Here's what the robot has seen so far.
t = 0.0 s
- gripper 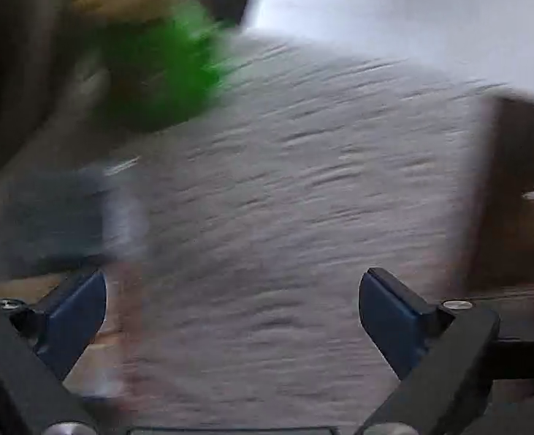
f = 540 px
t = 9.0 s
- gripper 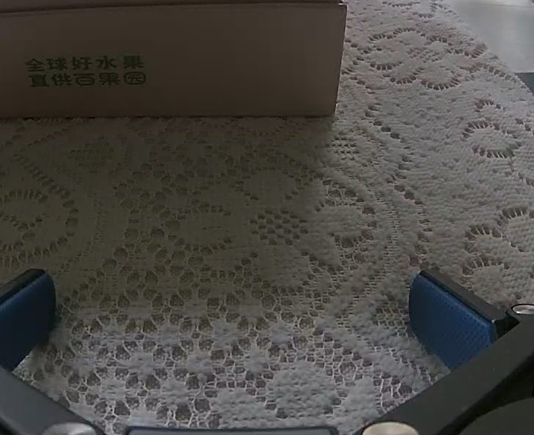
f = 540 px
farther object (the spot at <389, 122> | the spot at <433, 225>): the spot at <389, 122>
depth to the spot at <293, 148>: 20 cm
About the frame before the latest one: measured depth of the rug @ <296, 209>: 30 cm
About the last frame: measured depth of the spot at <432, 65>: 25 cm
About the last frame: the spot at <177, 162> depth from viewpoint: 19 cm
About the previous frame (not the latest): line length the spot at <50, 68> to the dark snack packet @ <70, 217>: 12 cm
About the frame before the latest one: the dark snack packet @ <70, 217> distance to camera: 29 cm
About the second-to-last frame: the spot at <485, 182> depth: 24 cm
